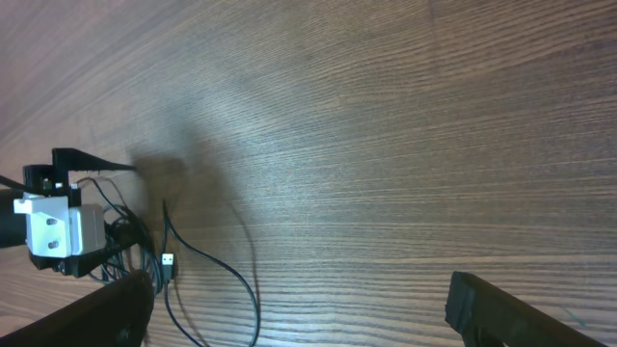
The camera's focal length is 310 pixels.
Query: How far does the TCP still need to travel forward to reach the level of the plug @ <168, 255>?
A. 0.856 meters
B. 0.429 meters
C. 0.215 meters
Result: C
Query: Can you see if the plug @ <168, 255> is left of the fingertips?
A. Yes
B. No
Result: A
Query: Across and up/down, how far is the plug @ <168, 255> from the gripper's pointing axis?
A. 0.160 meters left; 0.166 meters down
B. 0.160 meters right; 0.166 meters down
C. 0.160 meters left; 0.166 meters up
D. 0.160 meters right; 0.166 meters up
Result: A
